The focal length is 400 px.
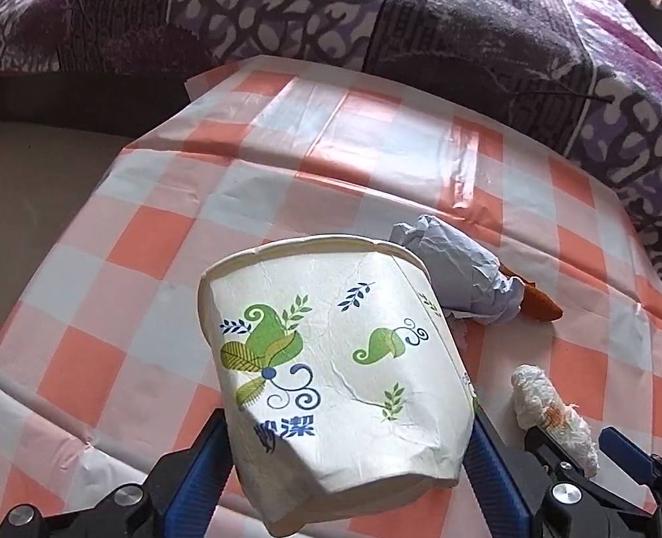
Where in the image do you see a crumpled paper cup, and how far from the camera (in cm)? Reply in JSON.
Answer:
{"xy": [333, 372], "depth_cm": 9.7}

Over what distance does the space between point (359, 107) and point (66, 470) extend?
1.287 ft

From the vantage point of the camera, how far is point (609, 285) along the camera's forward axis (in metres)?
0.29

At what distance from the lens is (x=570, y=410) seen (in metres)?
0.21

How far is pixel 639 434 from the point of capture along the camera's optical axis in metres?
0.23

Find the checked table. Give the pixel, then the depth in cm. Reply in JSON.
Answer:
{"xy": [356, 157], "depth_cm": 32.9}

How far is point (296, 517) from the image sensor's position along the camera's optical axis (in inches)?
3.26

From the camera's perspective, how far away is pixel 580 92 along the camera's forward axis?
36.9cm

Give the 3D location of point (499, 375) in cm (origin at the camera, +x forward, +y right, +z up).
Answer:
(24.8, 11.5, -7.0)

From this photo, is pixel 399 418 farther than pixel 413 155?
No

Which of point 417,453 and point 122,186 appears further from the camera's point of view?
point 122,186

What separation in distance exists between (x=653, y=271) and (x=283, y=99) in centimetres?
44.2

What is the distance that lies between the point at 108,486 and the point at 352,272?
203 mm

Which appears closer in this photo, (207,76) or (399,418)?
(399,418)

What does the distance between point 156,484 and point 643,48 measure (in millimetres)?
848

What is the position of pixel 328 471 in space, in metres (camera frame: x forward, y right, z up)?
(0.079, -0.001, -0.043)

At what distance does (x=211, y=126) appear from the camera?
0.34m

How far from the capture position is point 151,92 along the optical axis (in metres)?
0.56

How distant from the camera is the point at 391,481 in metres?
0.08
